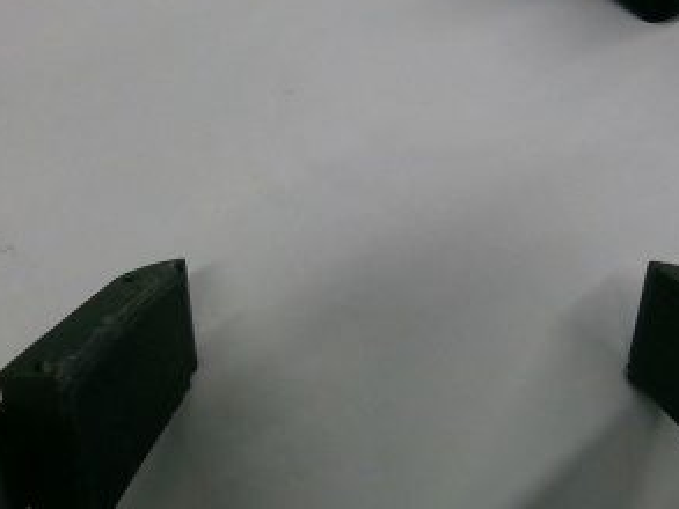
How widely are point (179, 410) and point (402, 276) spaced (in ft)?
0.16

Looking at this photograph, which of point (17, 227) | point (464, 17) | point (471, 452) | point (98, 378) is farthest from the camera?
point (464, 17)

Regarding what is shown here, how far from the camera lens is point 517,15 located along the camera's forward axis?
0.14m

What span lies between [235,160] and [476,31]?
0.07 metres

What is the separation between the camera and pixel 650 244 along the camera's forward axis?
0.10 metres

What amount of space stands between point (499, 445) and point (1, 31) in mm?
165

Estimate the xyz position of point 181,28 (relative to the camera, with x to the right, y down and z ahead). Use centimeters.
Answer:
(-4.3, -6.3, 14.1)

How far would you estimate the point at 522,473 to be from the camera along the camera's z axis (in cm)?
8.4

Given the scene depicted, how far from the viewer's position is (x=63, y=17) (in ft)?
0.48

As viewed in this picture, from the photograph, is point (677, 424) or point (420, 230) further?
point (420, 230)

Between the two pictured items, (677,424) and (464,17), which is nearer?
(677,424)

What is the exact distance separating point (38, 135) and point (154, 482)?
0.289ft

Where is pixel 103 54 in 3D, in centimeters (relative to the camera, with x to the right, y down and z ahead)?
(-6.3, -5.4, 13.8)

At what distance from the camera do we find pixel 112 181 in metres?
0.12

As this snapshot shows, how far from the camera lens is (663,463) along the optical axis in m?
0.08

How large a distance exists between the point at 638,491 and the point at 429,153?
7.7 cm

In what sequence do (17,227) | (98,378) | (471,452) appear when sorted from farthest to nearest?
(17,227)
(471,452)
(98,378)

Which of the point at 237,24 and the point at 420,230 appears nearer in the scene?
the point at 420,230

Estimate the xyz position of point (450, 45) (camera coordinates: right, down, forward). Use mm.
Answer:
(30, -56, 131)

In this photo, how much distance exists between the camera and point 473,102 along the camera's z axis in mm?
121

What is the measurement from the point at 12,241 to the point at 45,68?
0.06 metres

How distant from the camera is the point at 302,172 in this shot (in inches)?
4.50

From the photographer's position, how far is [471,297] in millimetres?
98
